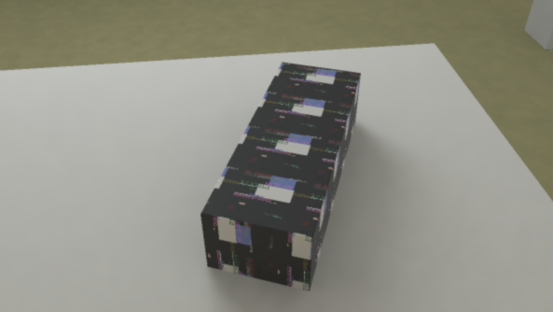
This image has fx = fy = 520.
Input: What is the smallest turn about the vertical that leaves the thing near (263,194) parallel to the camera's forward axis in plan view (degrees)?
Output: about 16°
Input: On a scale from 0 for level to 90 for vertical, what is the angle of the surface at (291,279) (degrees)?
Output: about 90°
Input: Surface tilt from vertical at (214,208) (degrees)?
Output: about 90°
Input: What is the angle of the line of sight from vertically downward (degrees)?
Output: about 49°
